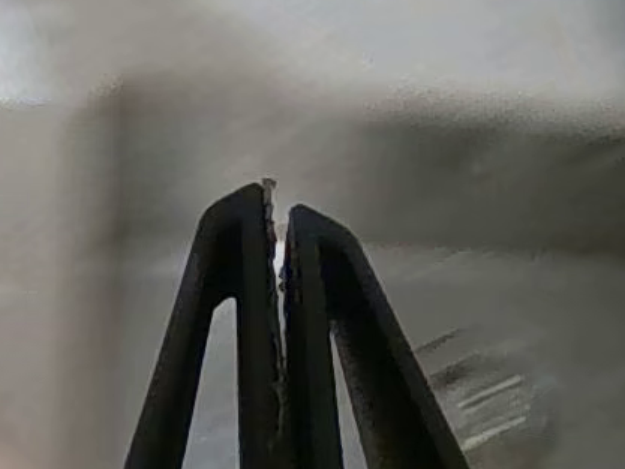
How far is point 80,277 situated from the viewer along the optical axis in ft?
1.157

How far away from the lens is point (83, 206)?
14.15 inches

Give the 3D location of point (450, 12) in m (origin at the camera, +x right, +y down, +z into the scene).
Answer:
(0.057, -0.094, 0.431)

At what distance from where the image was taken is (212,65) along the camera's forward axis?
39.1 cm

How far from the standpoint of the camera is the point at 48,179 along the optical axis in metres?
0.357

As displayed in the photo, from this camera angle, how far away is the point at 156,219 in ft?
1.212

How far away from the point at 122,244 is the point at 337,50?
124mm

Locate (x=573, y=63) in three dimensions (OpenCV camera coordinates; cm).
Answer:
(11.0, -7.4, 44.4)

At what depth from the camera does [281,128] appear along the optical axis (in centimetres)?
39.6

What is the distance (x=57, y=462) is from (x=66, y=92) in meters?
0.139

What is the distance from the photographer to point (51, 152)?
0.360m

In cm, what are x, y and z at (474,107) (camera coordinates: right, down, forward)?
(6.6, -5.3, 42.4)

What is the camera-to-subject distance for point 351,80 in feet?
1.342

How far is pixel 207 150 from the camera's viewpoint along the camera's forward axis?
1.259ft
